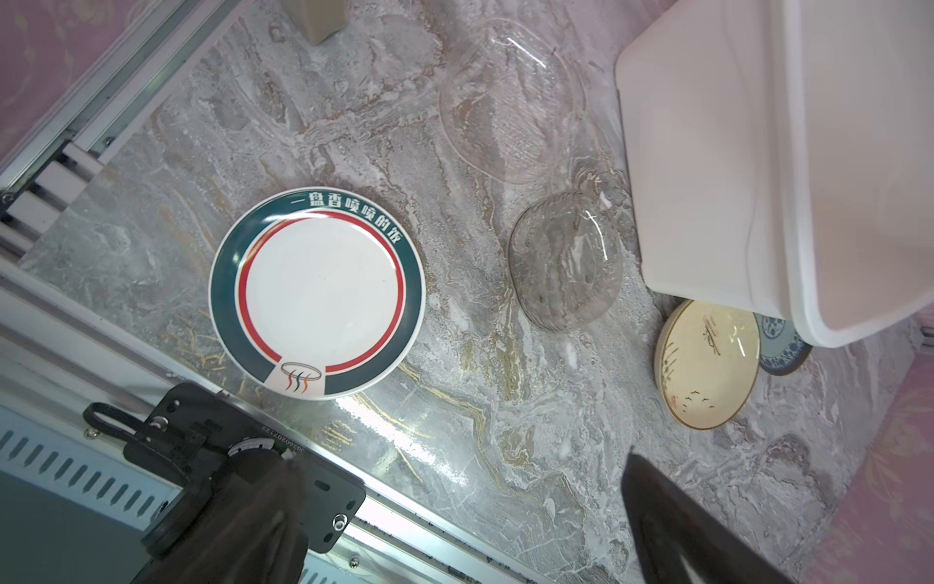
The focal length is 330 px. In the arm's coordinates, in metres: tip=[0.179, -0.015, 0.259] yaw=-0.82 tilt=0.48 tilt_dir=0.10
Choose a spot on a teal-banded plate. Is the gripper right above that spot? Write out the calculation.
Teal-banded plate: pixel (316, 286)
Going straight down, the gripper lands at: (384, 319)
Gap right in the image ~ -0.062 m
Gap up in the image ~ 0.032 m
Image right, in the arm's axes = (cos(yaw), sin(yaw)) = (cos(-0.82), sin(-0.82)) = (0.682, -0.731)
Image up, in the arm's axes = (-sin(yaw), cos(yaw)) = (0.731, 0.682)
Move = gap right * image right + gap up * image up = -0.062 * (0.682, -0.731) + 0.032 * (0.731, 0.682) = (-0.019, 0.067) m
Goal = tip + move = (0.179, -0.015) + (-0.019, 0.067) = (0.160, 0.052) m
Length of the move = sqrt((-0.019)**2 + 0.067**2) = 0.070 m
Lined up (within 0.02 m)? 0.070 >= 0.02, so no
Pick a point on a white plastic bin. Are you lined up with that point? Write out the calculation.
White plastic bin: pixel (776, 98)
Going straight down, the gripper lands at: (384, 319)
Gap right in the image ~ 0.262 m
Gap up in the image ~ 0.164 m
Image right, in the arm's axes = (cos(yaw), sin(yaw)) = (cos(-0.82), sin(-0.82)) = (0.682, -0.731)
Image up, in the arm's axes = (-sin(yaw), cos(yaw)) = (0.731, 0.682)
Move = gap right * image right + gap up * image up = 0.262 * (0.682, -0.731) + 0.164 * (0.731, 0.682) = (0.299, -0.080) m
Goal = tip + move = (0.179, -0.015) + (0.299, -0.080) = (0.478, -0.095) m
Length of the move = sqrt(0.299**2 + (-0.080)**2) = 0.310 m
Lined up (within 0.02 m)? 0.310 >= 0.02, so no
